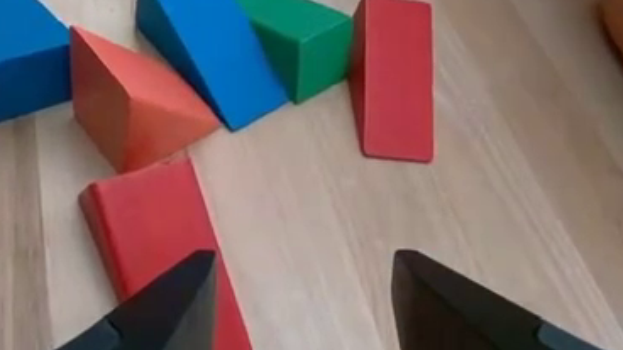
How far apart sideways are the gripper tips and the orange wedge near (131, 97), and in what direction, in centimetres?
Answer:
4.3 centimetres to the left
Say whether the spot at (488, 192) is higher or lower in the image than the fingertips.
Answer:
Higher
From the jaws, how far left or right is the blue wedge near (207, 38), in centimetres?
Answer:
2.7 centimetres to the left
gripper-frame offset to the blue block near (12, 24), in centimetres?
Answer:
8.6 centimetres to the left, 4.0 centimetres up, 8.1 centimetres forward
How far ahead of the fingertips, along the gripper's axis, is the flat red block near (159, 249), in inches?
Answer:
1.3 inches
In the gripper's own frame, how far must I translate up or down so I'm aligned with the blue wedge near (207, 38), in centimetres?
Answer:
3.3 centimetres up
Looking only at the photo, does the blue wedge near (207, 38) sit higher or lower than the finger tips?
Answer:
Higher
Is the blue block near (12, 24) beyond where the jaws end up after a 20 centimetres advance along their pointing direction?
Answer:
No
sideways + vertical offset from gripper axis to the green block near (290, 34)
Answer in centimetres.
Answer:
0.2 centimetres to the right, 3.4 centimetres up
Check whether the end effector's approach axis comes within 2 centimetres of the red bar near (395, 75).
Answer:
No
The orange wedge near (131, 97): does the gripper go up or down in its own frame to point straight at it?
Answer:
Up
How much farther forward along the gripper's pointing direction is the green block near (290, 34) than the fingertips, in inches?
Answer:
4.1 inches
